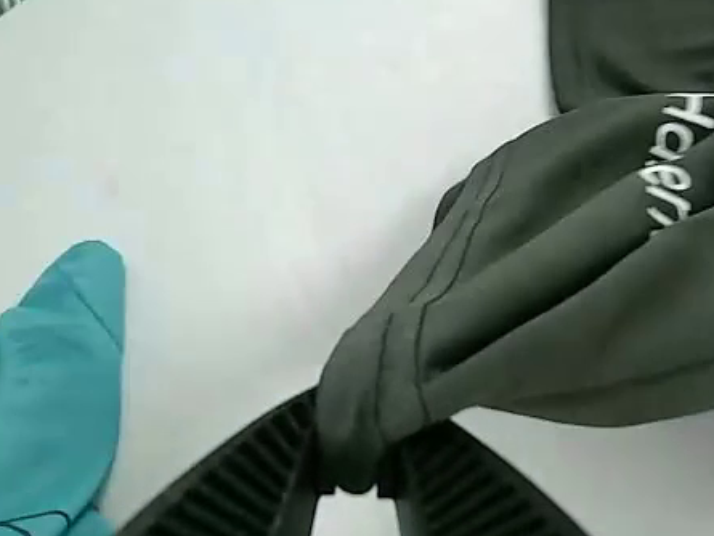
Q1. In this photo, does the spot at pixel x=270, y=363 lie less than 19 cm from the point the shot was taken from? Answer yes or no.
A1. no

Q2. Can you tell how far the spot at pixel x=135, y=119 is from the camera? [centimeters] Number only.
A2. 44.0

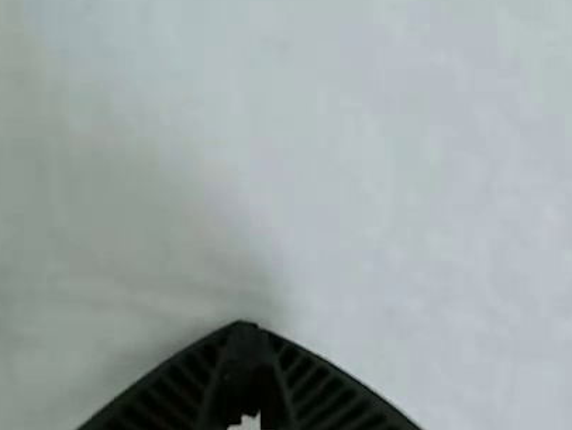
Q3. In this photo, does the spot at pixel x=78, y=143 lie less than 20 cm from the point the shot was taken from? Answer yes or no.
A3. yes

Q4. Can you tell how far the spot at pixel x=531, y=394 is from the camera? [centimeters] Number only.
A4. 12.6

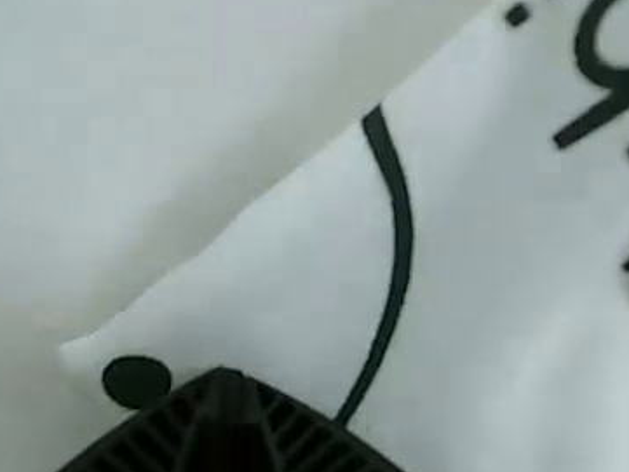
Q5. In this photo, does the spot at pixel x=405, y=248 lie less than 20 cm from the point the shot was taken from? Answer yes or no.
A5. yes

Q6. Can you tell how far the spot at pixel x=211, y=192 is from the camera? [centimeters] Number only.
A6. 13.0

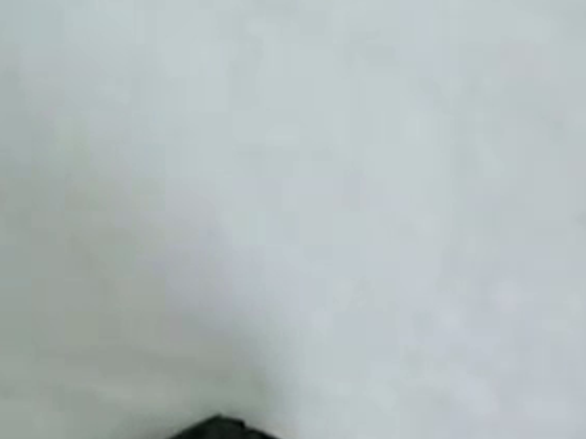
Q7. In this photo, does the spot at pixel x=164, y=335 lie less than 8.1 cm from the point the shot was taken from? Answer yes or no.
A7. no

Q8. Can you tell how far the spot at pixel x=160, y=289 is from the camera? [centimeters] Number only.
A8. 12.0

